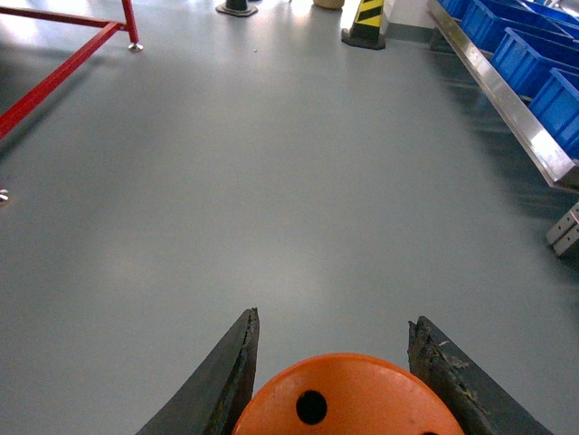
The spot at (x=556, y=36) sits 194 centimeters from the camera.
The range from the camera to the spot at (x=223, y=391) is 7 centimeters.
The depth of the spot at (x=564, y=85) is 136 centimeters.
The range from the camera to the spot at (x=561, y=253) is 144 centimeters.
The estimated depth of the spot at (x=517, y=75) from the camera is 163 centimeters.
